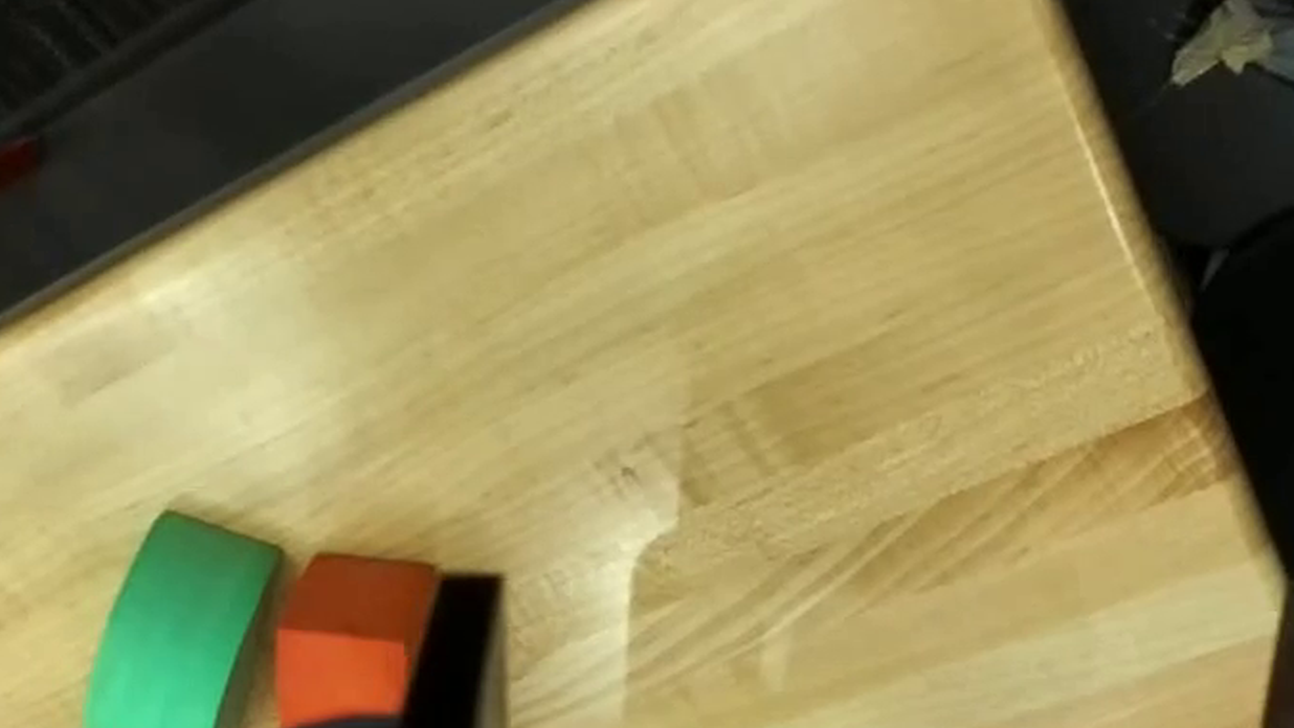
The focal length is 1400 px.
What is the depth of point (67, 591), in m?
0.422
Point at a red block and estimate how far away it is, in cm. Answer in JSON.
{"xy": [356, 604], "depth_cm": 39.0}
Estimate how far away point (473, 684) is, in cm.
12.9
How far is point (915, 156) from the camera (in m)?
0.332
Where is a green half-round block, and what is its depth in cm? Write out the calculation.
Pixel: (178, 642)
Edge pixels: (107, 618), (249, 664)
Apparent size = sqrt((249 - 107)^2 + (664 - 618)^2) = 149 px
True size: about 4.0 cm
Distance from the camera = focal length * true size / apparent size = 1400 * 4.0 / 149 = 37.6 cm
